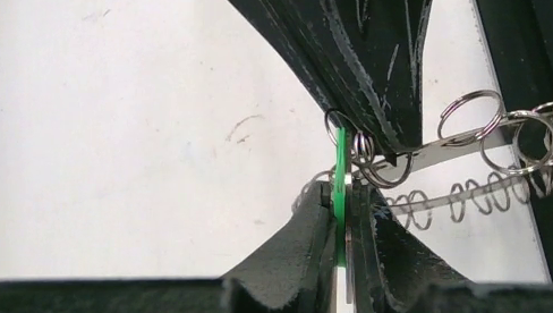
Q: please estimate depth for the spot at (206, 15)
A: That's 51.3 centimeters.
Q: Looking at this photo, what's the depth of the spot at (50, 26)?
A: I'd estimate 68.5 centimeters.
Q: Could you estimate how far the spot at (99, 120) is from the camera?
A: About 60.1 centimeters from the camera.
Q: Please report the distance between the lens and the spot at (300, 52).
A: That's 12.7 centimeters.
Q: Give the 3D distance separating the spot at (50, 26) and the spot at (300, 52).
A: Just about 64.8 centimeters.
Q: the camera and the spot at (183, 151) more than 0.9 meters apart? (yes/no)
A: no
